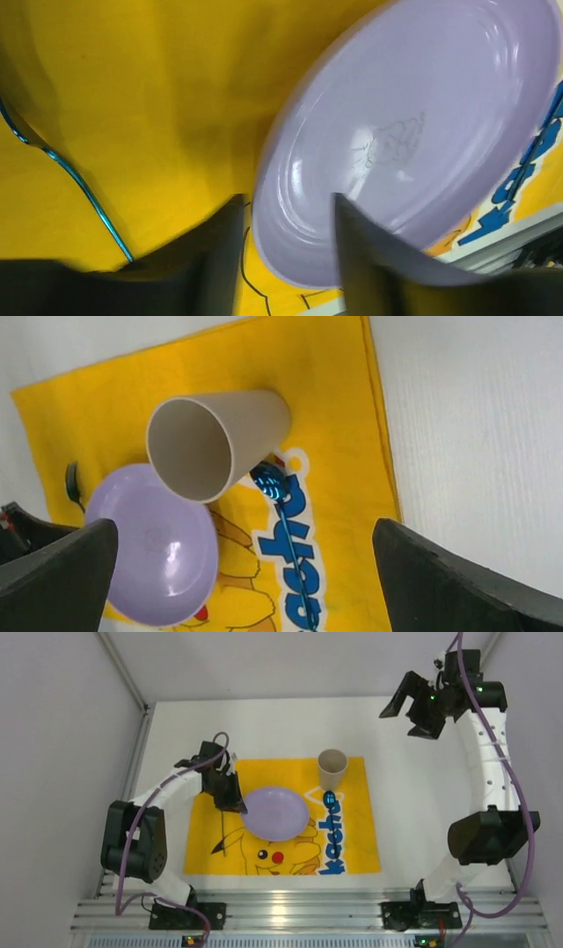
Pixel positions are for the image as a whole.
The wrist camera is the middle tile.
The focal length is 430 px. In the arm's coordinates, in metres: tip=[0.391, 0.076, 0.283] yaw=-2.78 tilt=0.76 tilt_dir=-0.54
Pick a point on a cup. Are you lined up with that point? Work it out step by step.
Cup: pixel (206, 446)
Where the gripper would land if it went straight down: (404, 413)
Gap right in the picture ≈ -0.161 m
Gap up in the picture ≈ -0.039 m
Picture right, in the arm's axes = (cos(yaw), sin(yaw)) = (cos(-2.78), sin(-2.78)) = (-0.935, -0.354)
Picture up, in the arm's axes = (-sin(yaw), cos(yaw)) = (0.354, -0.935)
Move = gap right × picture right + gap up × picture up = -0.161 × (-0.935, -0.354) + (-0.039) × (0.354, -0.935) = (0.137, 0.093) m
Target = tip + move = (0.391, 0.076) + (0.137, 0.093) = (0.528, 0.169) m
Distance to move = √(0.137² + 0.093²) = 0.166 m
Lined up (within 0.02 m)? 0.166 ≥ 0.02, so no
